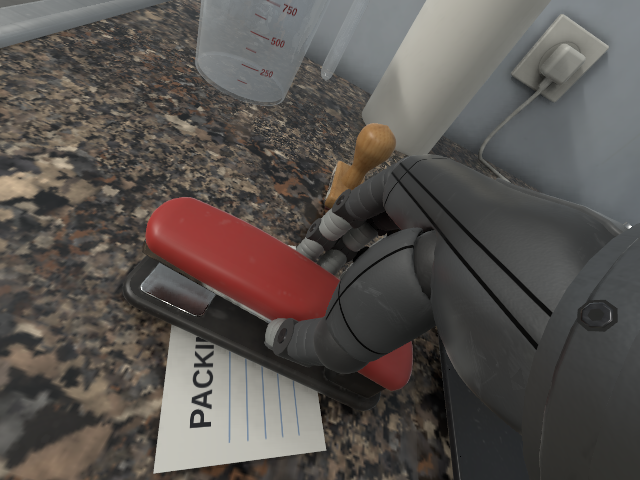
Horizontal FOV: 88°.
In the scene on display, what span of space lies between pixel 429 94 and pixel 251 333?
339 millimetres

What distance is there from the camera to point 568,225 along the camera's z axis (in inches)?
2.21

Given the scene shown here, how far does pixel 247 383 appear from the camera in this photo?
0.165 m

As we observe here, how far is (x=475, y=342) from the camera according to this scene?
0.059 metres

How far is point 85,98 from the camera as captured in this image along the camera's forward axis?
0.246 m

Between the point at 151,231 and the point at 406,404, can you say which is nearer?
the point at 151,231

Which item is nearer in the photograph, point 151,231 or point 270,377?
point 151,231

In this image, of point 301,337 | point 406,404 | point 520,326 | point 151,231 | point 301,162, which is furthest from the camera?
point 301,162

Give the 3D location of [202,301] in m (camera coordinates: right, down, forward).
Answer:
(-0.061, 0.032, 0.172)

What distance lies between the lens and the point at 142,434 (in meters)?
0.137

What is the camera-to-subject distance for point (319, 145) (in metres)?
0.353

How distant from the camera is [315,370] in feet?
0.578

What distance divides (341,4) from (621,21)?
366mm

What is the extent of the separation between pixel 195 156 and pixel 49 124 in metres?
0.091

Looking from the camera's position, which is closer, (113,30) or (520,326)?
(520,326)

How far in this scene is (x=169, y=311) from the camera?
0.534 feet

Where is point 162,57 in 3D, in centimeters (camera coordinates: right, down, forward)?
(-15.6, -18.1, 32.9)

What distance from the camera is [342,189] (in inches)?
11.26

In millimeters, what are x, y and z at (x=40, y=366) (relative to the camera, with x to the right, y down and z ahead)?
(-115, 52, 136)

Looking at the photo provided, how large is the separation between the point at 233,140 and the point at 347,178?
106mm

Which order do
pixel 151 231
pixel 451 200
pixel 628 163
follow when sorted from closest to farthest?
pixel 451 200 → pixel 151 231 → pixel 628 163

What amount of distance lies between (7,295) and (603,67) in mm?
679

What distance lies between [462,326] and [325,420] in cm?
13.7
